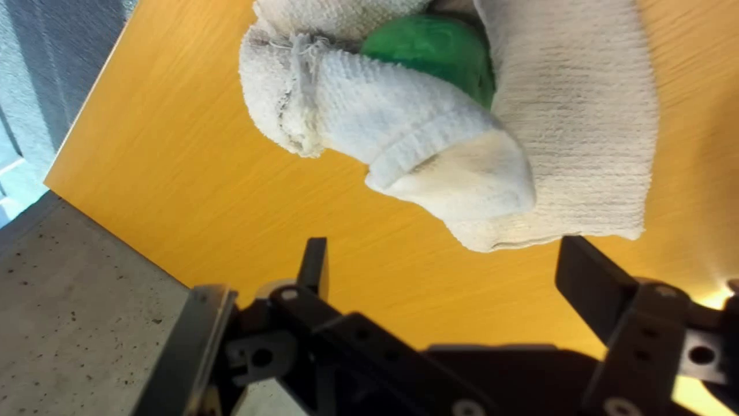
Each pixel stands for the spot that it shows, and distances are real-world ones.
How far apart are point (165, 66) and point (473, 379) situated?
1.133 feet

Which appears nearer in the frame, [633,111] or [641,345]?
[641,345]

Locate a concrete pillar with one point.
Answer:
(75, 323)

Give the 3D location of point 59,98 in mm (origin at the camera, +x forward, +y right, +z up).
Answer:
(1542, -1130, 402)

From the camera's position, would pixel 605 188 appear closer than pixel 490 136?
No

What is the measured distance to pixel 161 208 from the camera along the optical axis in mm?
469

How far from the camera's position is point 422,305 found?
0.457 m

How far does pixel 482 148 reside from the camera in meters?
0.200

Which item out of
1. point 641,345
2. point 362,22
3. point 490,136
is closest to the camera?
point 641,345

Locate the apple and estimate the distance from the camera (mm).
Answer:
[436, 49], 217 mm

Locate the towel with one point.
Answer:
[577,127]

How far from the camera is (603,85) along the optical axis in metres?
0.244

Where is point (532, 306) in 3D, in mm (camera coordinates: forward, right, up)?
(409, 156, -94)

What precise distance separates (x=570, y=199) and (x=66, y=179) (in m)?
0.523

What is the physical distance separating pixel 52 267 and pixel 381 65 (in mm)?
485

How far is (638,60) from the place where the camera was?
0.230 meters

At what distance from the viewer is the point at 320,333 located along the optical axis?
0.092 metres

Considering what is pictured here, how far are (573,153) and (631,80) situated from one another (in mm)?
53

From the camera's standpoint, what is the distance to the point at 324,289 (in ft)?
0.449

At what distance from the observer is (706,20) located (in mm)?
222
